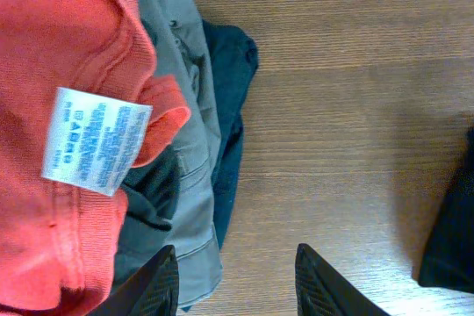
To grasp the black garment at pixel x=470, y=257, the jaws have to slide right.
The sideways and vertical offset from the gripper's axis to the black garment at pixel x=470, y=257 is 22.3 cm to the right and 13.2 cm down.
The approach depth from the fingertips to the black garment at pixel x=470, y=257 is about 13.1 cm.
